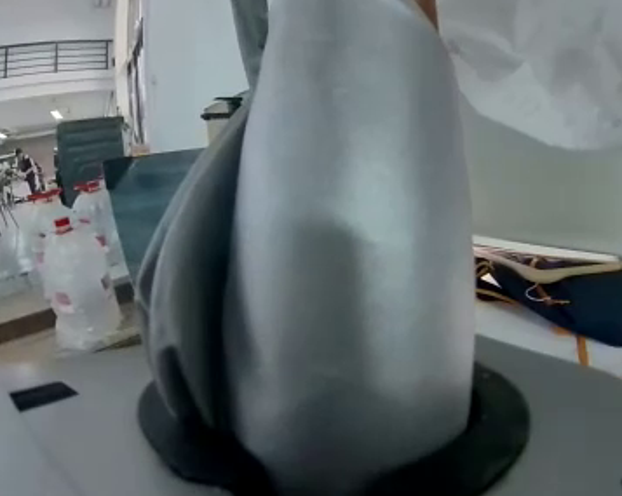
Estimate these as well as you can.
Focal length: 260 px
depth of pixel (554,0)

The depth is 64 mm.

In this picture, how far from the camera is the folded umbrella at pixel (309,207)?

Close to 58 mm.

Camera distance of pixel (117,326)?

The depth is 1040 mm.

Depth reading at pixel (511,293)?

The depth is 518 mm.

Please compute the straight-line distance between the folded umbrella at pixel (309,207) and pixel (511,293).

About 659 mm, straight-line.

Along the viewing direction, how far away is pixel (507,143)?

Depth: 479 mm.

